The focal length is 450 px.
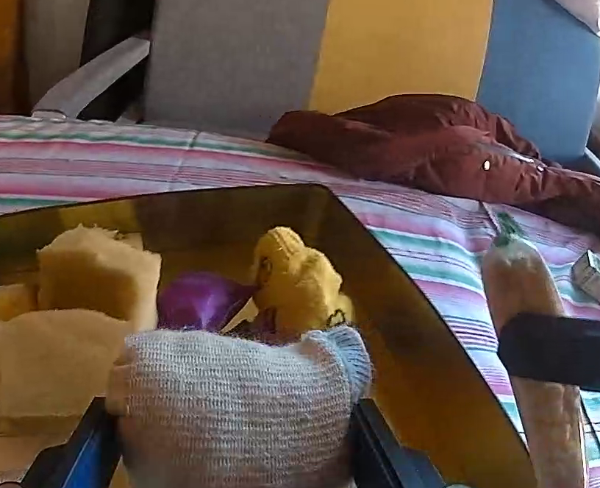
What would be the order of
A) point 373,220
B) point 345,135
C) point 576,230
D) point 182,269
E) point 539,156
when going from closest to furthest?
point 182,269 < point 373,220 < point 345,135 < point 576,230 < point 539,156

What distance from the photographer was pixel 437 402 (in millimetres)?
249

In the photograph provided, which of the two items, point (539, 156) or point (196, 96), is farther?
point (196, 96)

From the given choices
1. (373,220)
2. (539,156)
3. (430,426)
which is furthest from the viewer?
(539,156)

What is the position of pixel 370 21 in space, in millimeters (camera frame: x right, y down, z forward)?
(169, -491, 914)

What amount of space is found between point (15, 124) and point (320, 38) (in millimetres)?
675

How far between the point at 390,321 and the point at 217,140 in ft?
1.015

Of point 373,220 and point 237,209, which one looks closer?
point 237,209

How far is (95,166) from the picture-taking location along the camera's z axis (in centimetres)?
41.5

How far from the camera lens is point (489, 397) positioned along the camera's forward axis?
211 mm

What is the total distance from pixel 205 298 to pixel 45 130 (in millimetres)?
364

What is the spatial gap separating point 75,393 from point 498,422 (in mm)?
197

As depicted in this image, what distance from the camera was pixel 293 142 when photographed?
1.705ft

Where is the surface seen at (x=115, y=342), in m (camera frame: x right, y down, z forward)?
(-0.065, 0.035, 0.149)

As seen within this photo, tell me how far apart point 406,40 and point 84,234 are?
0.915m

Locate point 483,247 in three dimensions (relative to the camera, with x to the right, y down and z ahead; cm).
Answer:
(19.4, 0.1, 45.0)

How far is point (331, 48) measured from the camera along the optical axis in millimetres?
936

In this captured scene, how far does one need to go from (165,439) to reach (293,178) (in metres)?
0.388

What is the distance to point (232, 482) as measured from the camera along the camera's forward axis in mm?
91

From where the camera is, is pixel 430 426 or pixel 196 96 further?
pixel 196 96

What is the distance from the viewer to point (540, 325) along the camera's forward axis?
0.114 meters

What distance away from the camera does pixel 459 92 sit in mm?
974

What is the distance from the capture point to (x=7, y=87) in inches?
42.18
